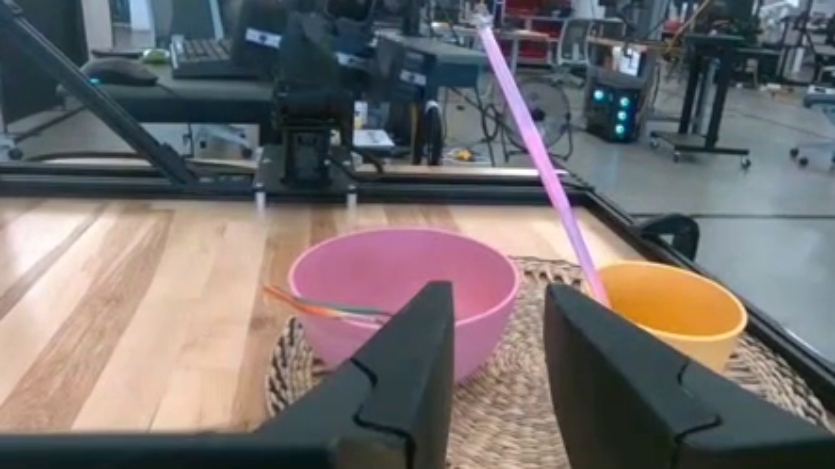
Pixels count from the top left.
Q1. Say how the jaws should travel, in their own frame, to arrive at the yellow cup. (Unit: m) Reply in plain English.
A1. 0.121 m to the right, 0.121 m down and 0.207 m forward in the gripper frame.

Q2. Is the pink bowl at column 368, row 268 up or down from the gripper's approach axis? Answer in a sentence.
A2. To aim directly at the pink bowl at column 368, row 268, the end effector must shift, in its own frame, down.

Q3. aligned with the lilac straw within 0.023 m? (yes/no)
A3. No.

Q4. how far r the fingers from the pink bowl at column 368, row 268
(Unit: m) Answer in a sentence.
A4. The gap is 0.360 m.

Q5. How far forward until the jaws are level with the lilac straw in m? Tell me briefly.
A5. Estimated 0.178 m.

